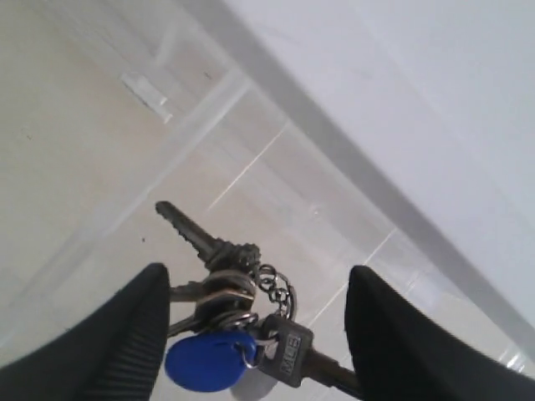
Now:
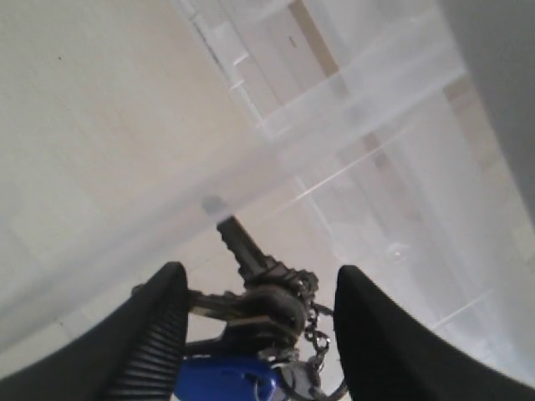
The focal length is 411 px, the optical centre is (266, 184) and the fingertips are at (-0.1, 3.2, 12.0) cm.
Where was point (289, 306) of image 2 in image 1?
[243, 276]
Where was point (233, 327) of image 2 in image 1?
[202, 304]
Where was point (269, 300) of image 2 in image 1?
[227, 275]
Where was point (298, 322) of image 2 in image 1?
[252, 287]
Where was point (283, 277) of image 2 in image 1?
[232, 253]
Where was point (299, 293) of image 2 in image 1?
[248, 263]
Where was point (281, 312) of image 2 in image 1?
[238, 282]
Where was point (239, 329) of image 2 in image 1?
[208, 305]
